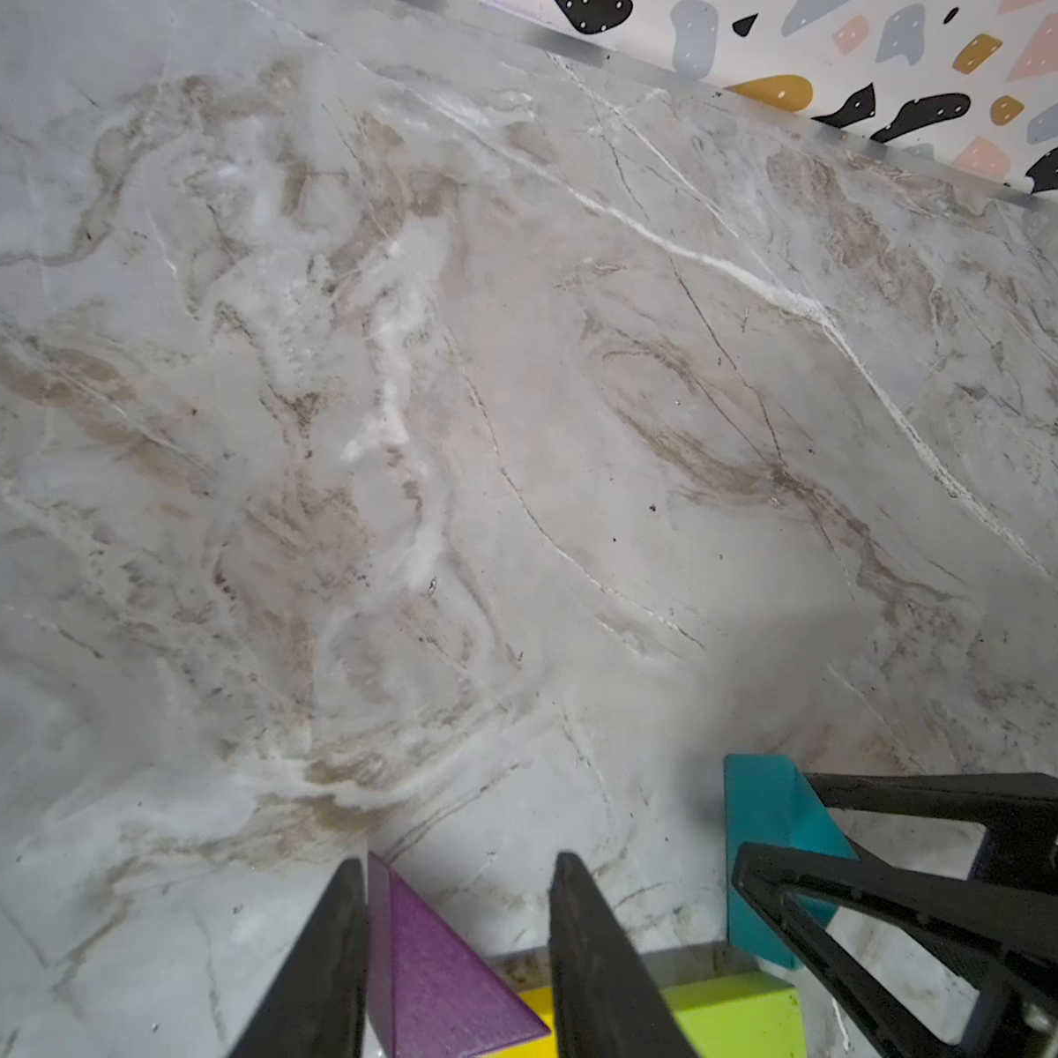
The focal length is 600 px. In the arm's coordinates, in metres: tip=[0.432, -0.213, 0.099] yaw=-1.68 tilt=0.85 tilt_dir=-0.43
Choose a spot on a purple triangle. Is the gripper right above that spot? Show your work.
Purple triangle: pixel (427, 963)
Going straight down, the gripper lands at: (358, 832)
Error right in the picture ≈ 0.012 m
Error up in the picture ≈ -0.025 m
Picture right, in the arm's axes = (cos(yaw), sin(yaw)) = (cos(-1.68), sin(-1.68)) = (-0.109, -0.994)
Picture up, in the arm's axes = (-sin(yaw), cos(yaw)) = (0.994, -0.109)
Move = error right × picture right + error up × picture up = 0.012 × (-0.109, -0.994) + (-0.025) × (0.994, -0.109) = (-0.026, -0.009) m
Goal = tip + move = (0.432, -0.213) + (-0.026, -0.009) = (0.406, -0.222) m
Distance to move = √((-0.026)² + (-0.009)²) = 0.028 m
Lined up (within 0.02 m)? 0.028 ≥ 0.02, so no
